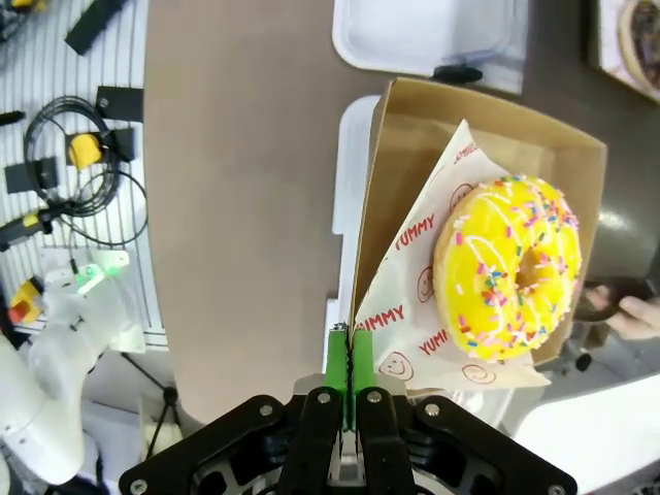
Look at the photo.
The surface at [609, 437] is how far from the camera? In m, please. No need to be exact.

0.83

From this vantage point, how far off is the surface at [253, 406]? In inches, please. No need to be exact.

4

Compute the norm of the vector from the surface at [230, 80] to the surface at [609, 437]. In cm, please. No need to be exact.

133

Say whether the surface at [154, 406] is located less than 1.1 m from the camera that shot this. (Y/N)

N

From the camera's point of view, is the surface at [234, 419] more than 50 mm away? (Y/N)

Y

